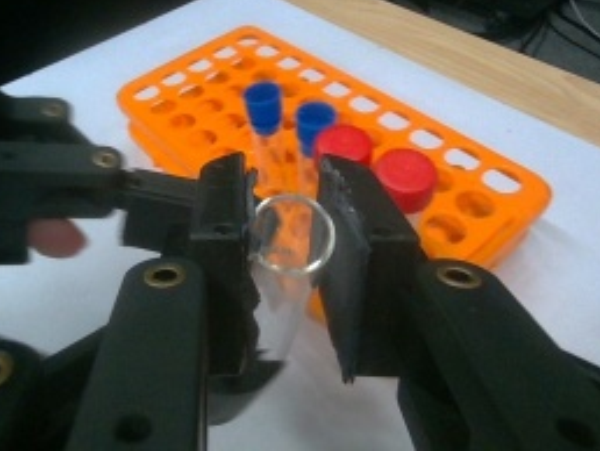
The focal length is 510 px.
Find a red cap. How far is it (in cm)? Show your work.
Position in the image: (405, 168)
Endpoints: (391, 151), (426, 200)
Size in pixels = √((426 − 391)² + (200 − 151)²) = 60 px
Real size ≈ 2.0 cm
Depth = focal length × real size ÷ size in pixels = 510 × 2.0 ÷ 60 = 17.0 cm
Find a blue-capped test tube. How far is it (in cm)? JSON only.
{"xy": [263, 108], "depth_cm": 20.8}
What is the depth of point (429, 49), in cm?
45.7
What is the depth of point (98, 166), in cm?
11.6
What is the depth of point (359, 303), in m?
0.076
